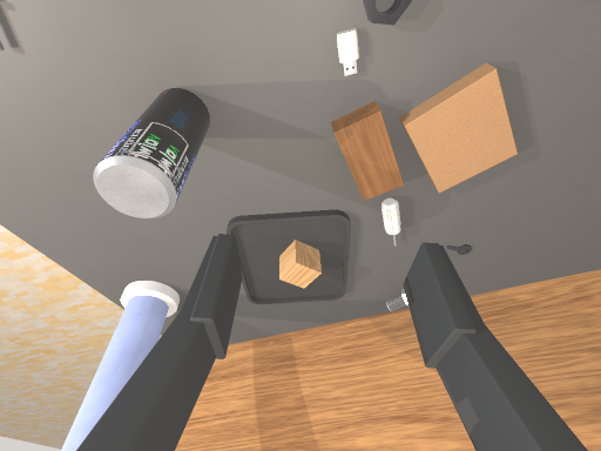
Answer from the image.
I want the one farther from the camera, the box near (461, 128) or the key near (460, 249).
key

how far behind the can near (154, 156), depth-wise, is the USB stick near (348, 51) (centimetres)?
6.1

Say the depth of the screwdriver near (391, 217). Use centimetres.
37.7

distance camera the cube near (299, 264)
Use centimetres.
39.5

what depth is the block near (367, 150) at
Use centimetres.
30.4

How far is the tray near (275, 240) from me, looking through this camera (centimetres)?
42.3

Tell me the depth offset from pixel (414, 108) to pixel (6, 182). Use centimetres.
4.6

